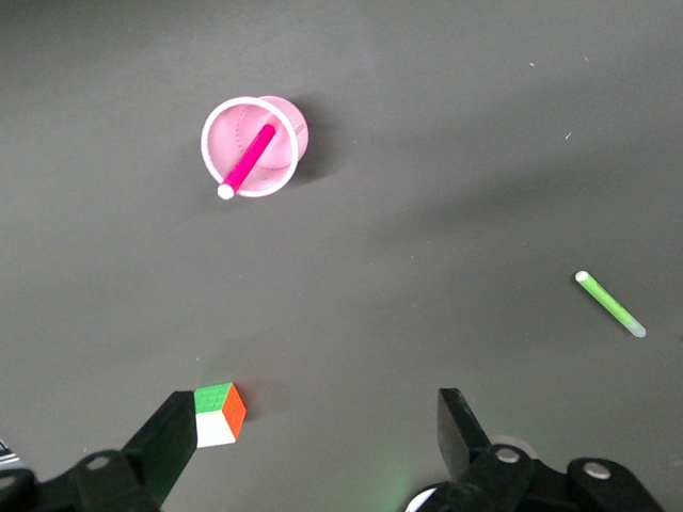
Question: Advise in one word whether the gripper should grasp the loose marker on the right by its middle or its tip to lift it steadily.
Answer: Middle

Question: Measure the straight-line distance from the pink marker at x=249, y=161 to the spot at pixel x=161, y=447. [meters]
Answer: 0.309 m

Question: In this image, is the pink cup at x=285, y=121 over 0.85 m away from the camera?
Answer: no

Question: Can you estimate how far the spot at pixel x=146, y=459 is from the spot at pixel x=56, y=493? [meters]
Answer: 0.021 m

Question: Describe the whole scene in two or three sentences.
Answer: A plain grey surface holds a pink cup with a pink marker in it, a green marker lying on its own to the right, and a cube with green, orange and white faces near the bottom left. Two black gripper fingers reach in from the bottom edge, and partly hidden white objects show near the bottom.

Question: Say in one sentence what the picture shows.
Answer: The picture shows a robot gripper over a grey surface with a pink cup holding a marker, a green marker and a colourful cube.

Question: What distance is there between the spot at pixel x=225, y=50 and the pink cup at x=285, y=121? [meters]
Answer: 0.139 m

